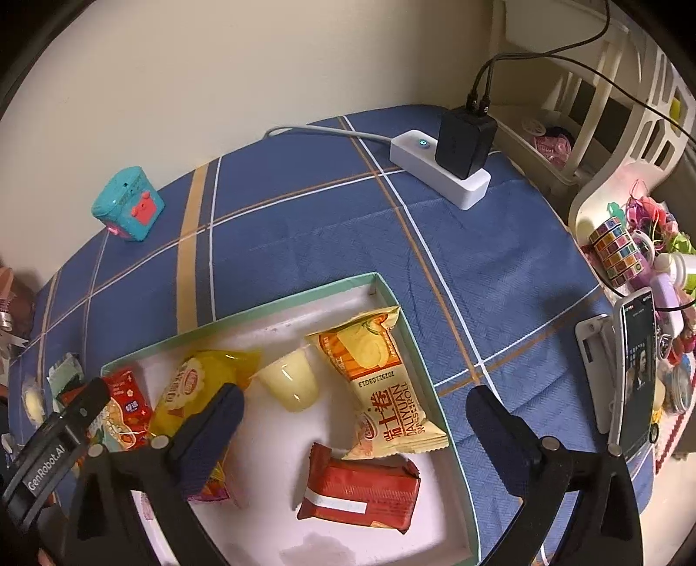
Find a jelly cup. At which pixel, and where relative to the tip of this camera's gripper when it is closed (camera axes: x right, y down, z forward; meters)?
(289, 382), offset (-0.041, 0.012, 0.033)

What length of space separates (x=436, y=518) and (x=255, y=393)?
167 millimetres

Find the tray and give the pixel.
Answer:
(243,311)

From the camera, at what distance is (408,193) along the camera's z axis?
0.860ft

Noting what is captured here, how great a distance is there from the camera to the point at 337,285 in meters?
0.195

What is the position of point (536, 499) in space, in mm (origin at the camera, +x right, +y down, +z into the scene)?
(46, 48, 41)

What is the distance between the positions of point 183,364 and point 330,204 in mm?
203

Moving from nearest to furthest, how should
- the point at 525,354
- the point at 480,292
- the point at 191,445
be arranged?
1. the point at 191,445
2. the point at 525,354
3. the point at 480,292

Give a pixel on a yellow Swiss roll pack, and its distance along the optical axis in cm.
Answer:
(383, 384), 14.6 cm

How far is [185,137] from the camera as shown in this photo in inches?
11.02

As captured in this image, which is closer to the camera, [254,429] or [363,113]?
[254,429]

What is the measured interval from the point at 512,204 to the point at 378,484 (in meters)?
0.302

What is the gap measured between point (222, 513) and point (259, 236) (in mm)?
259

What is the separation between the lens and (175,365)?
0.201 meters

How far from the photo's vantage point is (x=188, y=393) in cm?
13.7

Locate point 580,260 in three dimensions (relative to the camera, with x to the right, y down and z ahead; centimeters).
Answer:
(25.8, -5.2, 21.7)

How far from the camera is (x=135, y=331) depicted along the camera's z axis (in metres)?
0.222

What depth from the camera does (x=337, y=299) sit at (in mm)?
208

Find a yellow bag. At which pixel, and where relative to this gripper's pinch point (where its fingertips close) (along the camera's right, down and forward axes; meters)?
(196, 384), offset (-0.099, 0.012, 0.013)

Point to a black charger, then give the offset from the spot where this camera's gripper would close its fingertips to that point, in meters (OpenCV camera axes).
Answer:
(465, 139), offset (0.099, -0.185, 0.060)

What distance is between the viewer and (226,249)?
0.249 meters

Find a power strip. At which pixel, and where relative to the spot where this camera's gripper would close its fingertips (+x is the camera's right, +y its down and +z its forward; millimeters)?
(439, 173), offset (88, -172, 112)

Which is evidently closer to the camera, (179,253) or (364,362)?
(364,362)
